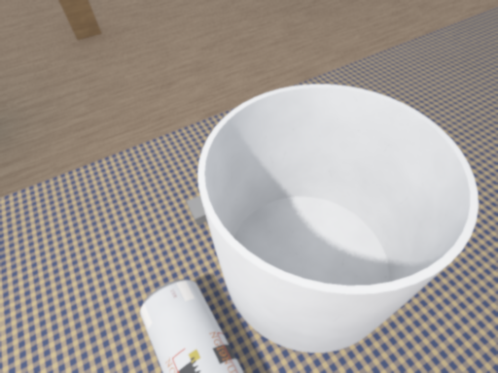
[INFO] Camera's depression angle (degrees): 52
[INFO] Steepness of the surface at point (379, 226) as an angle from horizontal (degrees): 89
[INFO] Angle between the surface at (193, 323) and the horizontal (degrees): 22
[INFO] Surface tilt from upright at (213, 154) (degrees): 1
